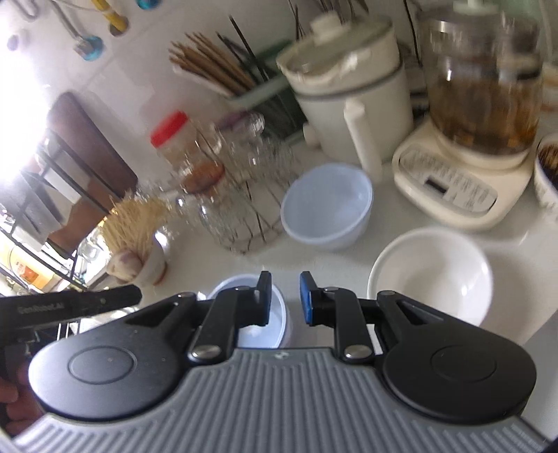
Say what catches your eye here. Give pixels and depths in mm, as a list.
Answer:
- white bowl [432,278]: 237 mm

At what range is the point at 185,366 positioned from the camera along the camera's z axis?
0.05 meters

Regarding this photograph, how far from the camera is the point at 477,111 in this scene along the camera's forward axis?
0.19 metres

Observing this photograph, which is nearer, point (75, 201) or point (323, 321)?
point (323, 321)

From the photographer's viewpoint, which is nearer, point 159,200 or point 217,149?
point 217,149

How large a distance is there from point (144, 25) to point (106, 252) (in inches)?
22.16

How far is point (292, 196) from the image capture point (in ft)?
1.13

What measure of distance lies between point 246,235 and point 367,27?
1.121 feet

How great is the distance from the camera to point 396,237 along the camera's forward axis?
28.8 centimetres

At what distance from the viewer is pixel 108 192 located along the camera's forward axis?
470 millimetres

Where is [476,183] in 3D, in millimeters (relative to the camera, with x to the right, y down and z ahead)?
(220, -36, 234)

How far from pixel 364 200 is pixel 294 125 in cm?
23.5

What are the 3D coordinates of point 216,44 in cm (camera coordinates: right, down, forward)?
(-12.3, -31.5, 39.0)

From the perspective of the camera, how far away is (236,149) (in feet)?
1.11

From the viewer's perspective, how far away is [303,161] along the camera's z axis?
44.3cm

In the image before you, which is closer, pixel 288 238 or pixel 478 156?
pixel 478 156

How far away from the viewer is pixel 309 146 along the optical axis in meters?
0.46

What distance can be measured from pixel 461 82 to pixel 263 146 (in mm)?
263
